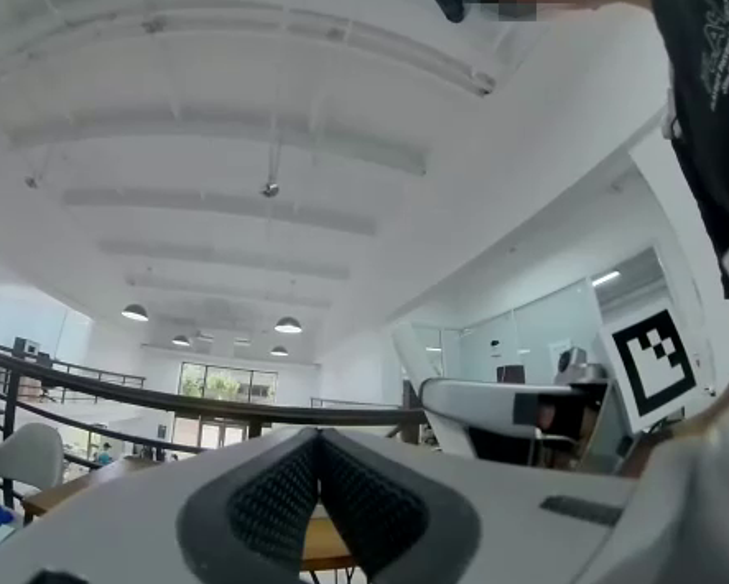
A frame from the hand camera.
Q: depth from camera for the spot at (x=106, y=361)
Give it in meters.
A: 4.15 m.
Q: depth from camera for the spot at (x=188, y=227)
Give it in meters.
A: 3.80 m.
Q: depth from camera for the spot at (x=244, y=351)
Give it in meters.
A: 6.76 m.
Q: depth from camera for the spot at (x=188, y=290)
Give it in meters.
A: 5.27 m.
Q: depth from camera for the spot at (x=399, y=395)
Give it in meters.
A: 4.09 m.
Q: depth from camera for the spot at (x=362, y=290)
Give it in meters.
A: 4.77 m.
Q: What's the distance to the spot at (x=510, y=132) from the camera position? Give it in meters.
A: 1.87 m.
